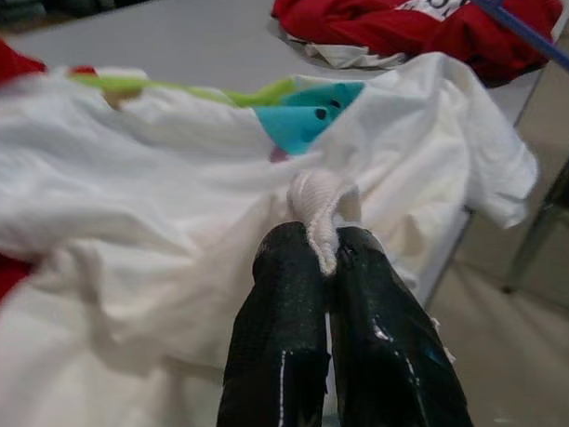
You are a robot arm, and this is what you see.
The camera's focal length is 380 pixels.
Looking at pixel (x=45, y=376) and pixel (x=46, y=132), what sits nearer the lens is pixel (x=45, y=376).
Taking depth into account, pixel (x=64, y=160) and pixel (x=483, y=90) are 28.0 centimeters apart.
In the comparison between pixel (x=421, y=173) and pixel (x=483, y=90), the closer to the camera is pixel (x=421, y=173).
The range from the camera to pixel (x=126, y=386) is 15.6 centimeters.
The depth at pixel (x=64, y=160) is 21.3 centimeters.
In this image, the depth of pixel (x=182, y=403) is roughly 15.2 centimeters.
